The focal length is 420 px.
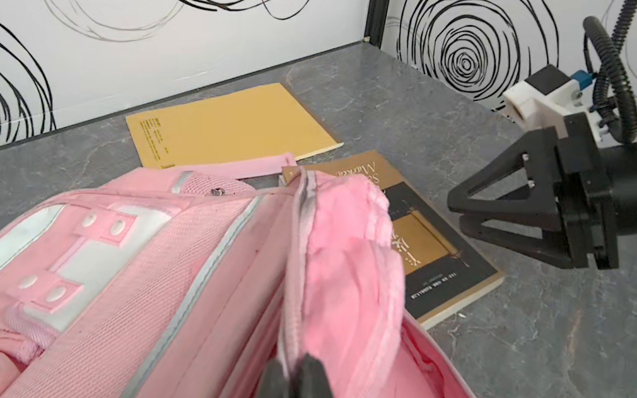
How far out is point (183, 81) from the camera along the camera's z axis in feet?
2.202

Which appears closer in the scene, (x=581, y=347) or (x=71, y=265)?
(x=71, y=265)

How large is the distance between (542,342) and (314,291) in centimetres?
35.1

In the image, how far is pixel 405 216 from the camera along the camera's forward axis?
0.480m

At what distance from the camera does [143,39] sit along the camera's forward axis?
59.3 cm

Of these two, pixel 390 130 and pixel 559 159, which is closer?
pixel 559 159

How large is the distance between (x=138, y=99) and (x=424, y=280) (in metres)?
0.490

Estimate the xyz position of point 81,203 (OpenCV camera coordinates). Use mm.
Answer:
(-191, 2, 332)

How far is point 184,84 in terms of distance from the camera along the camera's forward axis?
26.59 inches

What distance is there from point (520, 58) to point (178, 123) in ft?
1.782

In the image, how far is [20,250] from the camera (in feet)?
1.027

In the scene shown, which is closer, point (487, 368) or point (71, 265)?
point (71, 265)

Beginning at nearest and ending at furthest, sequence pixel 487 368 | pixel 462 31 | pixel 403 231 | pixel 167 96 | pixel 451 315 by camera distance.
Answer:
1. pixel 487 368
2. pixel 451 315
3. pixel 403 231
4. pixel 167 96
5. pixel 462 31

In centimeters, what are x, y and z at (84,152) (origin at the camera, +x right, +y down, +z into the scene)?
(-29.9, -5.7, 52.1)

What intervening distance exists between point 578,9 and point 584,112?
16.00 inches

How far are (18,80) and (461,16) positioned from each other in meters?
0.697

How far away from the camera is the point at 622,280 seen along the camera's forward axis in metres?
0.467

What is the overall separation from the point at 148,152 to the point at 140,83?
0.540ft

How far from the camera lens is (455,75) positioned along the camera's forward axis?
782 mm

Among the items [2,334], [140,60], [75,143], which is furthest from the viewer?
[140,60]

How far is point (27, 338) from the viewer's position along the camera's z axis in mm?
271

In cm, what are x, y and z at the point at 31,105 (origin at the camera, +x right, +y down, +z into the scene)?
(-39.5, -12.0, 54.8)

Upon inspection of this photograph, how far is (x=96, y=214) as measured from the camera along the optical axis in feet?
1.053
